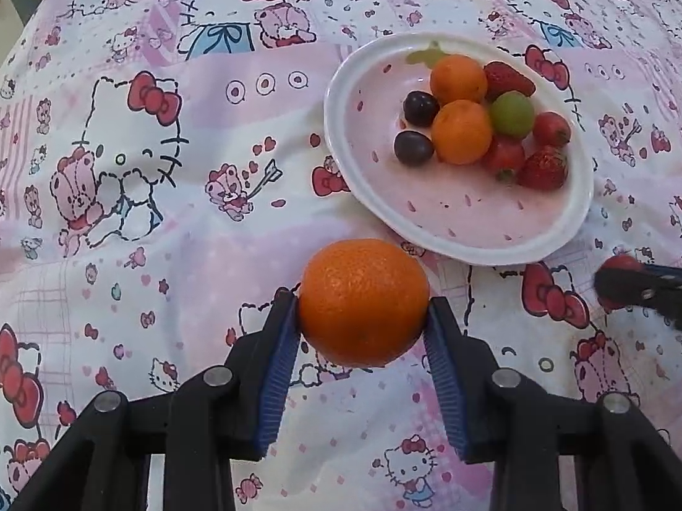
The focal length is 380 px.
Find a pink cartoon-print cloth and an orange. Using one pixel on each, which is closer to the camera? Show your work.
Pink cartoon-print cloth: at (149, 178), depth ≈ 21.7 cm
Orange: at (363, 293), depth ≈ 10.8 cm
Compare the depths: 10.8 < 21.7
Closer: orange
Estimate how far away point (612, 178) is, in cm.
25.3
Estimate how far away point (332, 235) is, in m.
0.21
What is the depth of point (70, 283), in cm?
15.9
